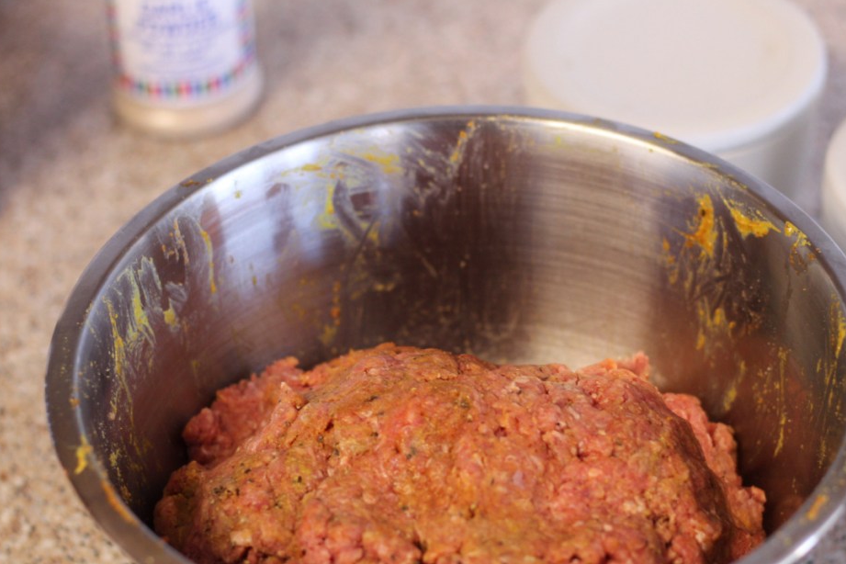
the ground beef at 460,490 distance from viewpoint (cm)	52
